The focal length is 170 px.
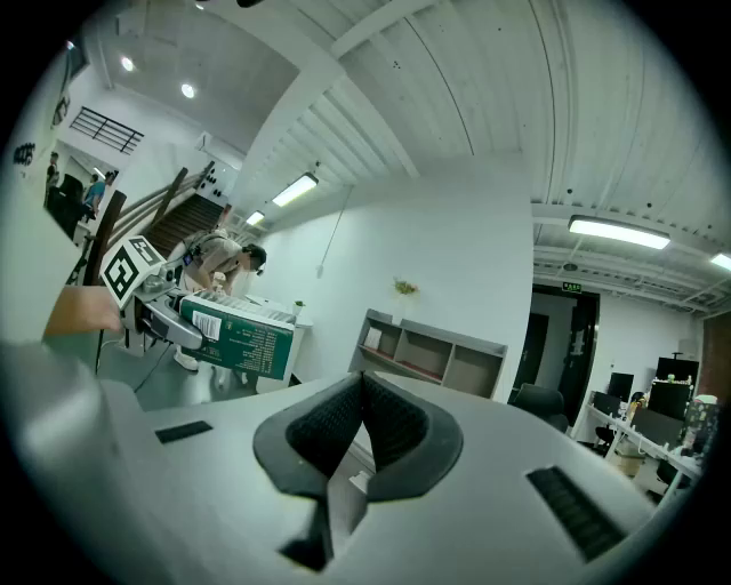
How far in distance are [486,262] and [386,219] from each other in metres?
1.07

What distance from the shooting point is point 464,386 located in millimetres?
880

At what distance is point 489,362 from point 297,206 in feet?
13.46

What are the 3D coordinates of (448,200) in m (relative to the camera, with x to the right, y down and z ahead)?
(0.720, -0.780, 1.326)

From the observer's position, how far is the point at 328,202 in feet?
8.84

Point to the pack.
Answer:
(233,333)

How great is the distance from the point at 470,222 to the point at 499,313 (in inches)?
28.12

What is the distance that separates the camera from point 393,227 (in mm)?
1625

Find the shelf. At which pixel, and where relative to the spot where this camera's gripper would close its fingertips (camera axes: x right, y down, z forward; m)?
(440,353), offset (0.490, 0.361, 0.924)

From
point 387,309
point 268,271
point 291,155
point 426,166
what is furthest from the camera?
point 268,271

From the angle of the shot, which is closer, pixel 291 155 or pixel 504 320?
pixel 504 320

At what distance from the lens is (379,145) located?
158.9 centimetres

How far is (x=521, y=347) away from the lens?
0.76 metres

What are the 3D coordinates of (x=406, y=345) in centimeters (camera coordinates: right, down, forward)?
(28.2, 39.1, 115.8)

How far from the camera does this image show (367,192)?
209.9cm

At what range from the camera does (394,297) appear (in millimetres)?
1395

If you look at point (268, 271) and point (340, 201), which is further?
point (268, 271)

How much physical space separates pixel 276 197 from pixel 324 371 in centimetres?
273.8

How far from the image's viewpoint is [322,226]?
2536 millimetres
